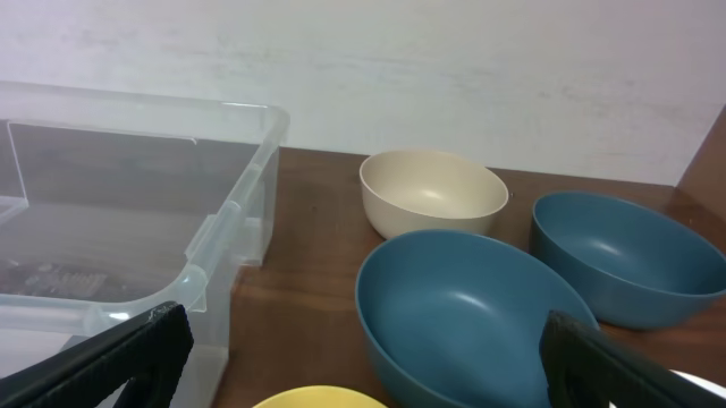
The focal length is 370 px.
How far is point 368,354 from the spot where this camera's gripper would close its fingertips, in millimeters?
158

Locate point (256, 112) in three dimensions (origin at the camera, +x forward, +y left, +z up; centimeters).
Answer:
(36.2, 10.1, 8.8)

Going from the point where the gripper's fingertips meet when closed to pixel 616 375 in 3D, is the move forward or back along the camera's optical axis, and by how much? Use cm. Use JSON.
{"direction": "back", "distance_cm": 3.0}

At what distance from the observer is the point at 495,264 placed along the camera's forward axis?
31.9 centimetres

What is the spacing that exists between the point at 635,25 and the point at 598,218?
0.280 metres

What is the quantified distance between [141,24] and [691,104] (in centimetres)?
80.7

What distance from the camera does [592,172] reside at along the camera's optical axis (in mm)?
601

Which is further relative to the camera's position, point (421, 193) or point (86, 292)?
point (421, 193)

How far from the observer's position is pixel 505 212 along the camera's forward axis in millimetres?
494

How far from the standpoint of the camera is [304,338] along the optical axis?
295 mm

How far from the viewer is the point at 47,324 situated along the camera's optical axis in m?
0.136

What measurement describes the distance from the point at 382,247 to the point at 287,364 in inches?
4.49

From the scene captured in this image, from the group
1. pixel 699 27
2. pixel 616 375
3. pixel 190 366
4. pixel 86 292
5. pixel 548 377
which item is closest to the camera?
pixel 616 375

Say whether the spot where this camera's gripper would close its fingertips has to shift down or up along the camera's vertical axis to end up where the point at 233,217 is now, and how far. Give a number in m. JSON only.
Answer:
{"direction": "up", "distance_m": 0.027}

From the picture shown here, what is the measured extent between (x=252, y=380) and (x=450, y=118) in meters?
0.448

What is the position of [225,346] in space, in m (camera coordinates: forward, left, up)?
(0.261, 0.096, -0.103)

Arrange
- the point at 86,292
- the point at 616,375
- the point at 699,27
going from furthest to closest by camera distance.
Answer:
the point at 699,27 → the point at 86,292 → the point at 616,375

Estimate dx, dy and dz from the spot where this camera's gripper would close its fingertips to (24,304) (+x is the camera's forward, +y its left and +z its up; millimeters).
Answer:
(42, 126, -3)

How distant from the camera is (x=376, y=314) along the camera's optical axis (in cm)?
29.7

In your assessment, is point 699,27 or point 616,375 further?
point 699,27

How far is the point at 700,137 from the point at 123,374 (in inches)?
30.18

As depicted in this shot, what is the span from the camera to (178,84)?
553mm

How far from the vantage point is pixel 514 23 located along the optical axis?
0.490 metres

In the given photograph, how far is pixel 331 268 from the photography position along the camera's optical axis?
0.371 m

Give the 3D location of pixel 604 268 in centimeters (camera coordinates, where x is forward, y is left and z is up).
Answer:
(40.5, -27.1, -7.3)

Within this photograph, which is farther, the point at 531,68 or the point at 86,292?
the point at 531,68

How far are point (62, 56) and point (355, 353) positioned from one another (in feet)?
2.006
